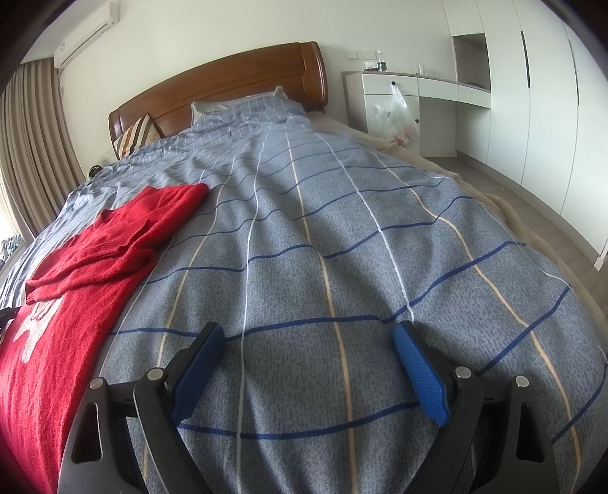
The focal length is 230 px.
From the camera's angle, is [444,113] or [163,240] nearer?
[163,240]

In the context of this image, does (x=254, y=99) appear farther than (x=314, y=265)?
Yes

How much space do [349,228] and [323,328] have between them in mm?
74

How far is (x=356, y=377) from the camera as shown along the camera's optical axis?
8.1cm

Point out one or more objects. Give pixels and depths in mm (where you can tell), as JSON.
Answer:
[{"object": "grey-blue bedspread", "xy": [323, 243], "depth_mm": 147}, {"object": "beige underlayer", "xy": [512, 219]}, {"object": "wooden headboard", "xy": [227, 87], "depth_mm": 1197}]

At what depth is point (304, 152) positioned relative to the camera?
0.841 ft

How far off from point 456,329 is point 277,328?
0.081 meters

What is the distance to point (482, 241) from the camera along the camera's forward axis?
0.110 m

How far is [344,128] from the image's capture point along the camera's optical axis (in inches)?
31.08

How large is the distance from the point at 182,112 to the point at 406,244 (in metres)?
1.791

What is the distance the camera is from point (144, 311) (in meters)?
0.120

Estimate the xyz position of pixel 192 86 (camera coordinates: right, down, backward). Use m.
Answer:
(-0.798, -1.220, -1.148)

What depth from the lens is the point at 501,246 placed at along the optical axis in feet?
0.337

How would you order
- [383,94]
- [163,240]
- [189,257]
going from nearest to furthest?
1. [189,257]
2. [163,240]
3. [383,94]

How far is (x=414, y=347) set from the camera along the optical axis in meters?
0.077

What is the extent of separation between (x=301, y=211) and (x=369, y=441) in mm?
158

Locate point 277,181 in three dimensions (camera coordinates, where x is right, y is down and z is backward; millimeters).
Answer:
(-31, -85, -235)

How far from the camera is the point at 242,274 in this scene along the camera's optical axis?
139mm
